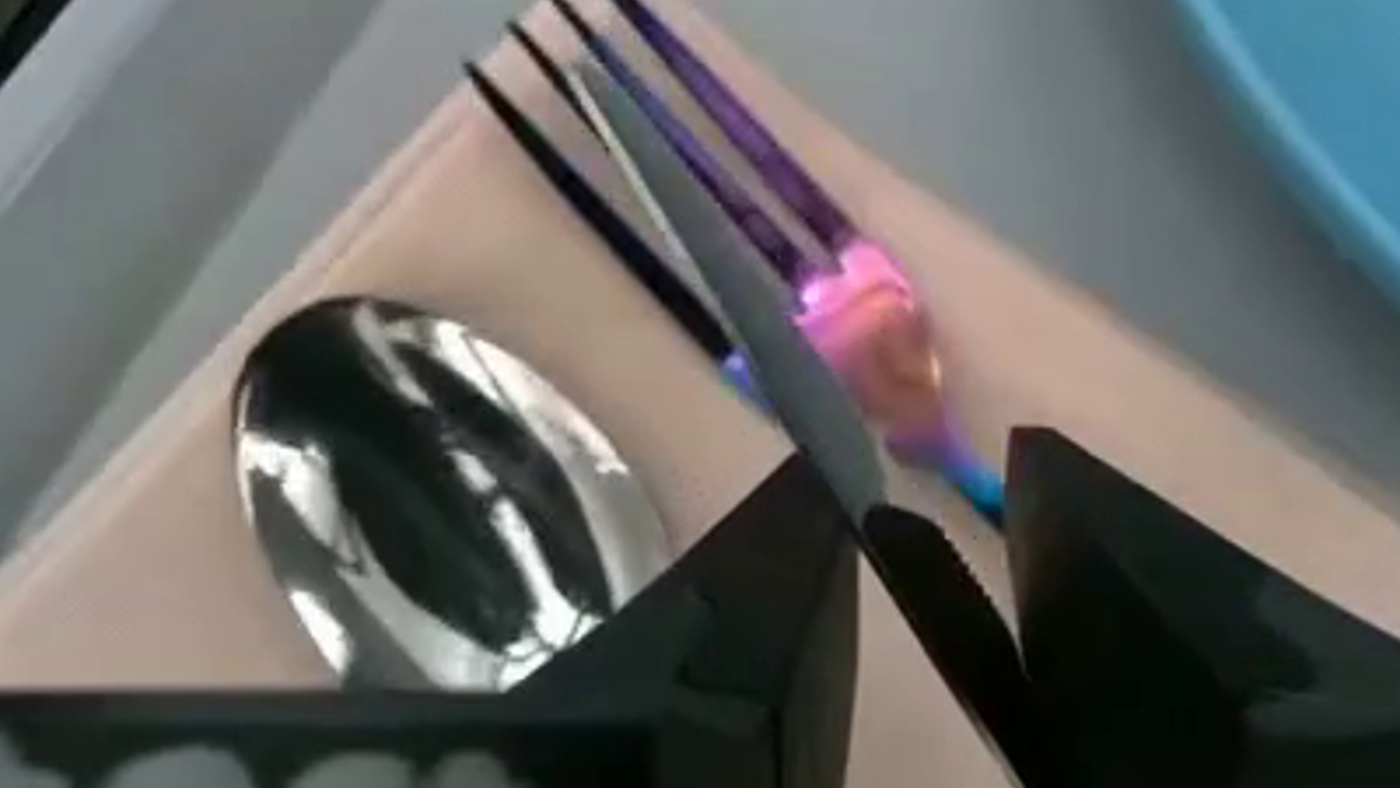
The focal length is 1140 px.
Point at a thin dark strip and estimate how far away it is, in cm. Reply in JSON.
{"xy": [558, 169], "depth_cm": 14.9}
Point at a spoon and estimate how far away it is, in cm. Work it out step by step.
Location: (456, 520)
Endpoints: (287, 594), (551, 386)
Size in pixels = √((551 − 287)² + (594 − 386)²) = 336 px
Real size ≈ 3.7 cm
Distance from the camera = focal length × real size / size in pixels = 1140 × 3.7 / 336 = 12.6 cm
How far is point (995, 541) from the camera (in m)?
0.132
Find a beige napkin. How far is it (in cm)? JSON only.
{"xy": [127, 604], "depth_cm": 13.1}
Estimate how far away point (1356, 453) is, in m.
0.145
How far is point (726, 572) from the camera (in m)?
0.075
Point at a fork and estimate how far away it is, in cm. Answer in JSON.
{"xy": [859, 313], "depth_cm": 14.1}
